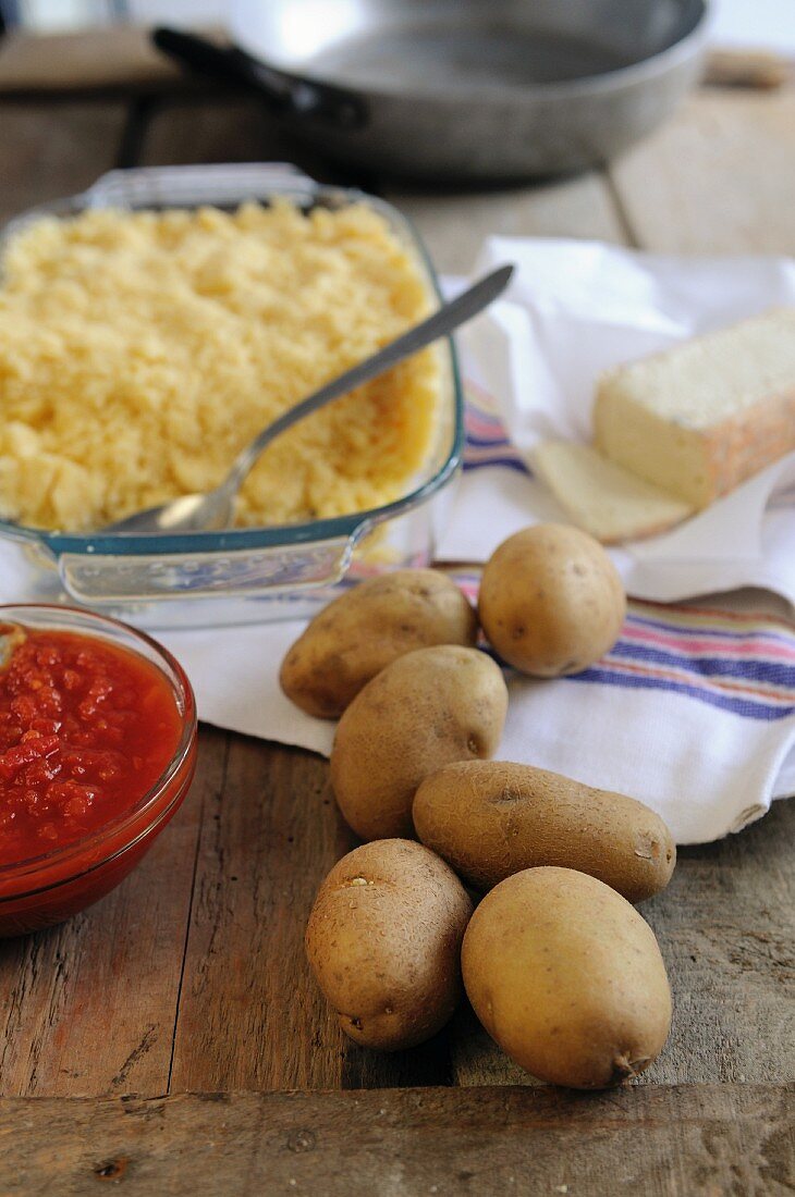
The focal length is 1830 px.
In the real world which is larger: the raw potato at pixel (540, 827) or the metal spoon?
the metal spoon
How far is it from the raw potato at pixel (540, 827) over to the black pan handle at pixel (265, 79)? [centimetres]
56.6 cm
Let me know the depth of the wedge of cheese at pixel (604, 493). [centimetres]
84.3 cm
